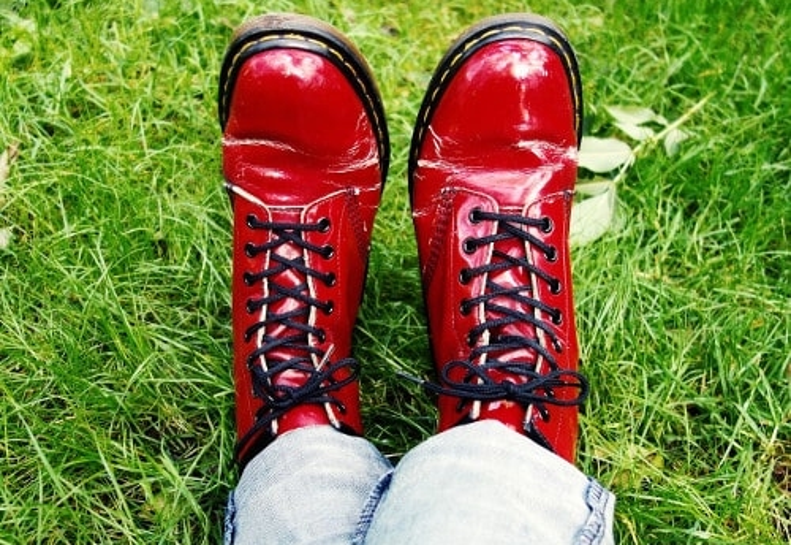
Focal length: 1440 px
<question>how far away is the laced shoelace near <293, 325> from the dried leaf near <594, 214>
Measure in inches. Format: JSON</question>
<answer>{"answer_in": 9.3}</answer>
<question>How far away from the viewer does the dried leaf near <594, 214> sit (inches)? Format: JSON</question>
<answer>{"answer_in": 39.8}</answer>
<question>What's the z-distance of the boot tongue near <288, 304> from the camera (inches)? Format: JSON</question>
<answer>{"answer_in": 36.5}</answer>
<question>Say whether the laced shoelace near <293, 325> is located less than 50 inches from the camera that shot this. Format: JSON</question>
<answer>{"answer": true}</answer>
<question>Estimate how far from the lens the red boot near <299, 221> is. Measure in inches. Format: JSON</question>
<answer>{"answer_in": 37.0}</answer>
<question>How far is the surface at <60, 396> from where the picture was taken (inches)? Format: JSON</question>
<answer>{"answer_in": 37.0}</answer>
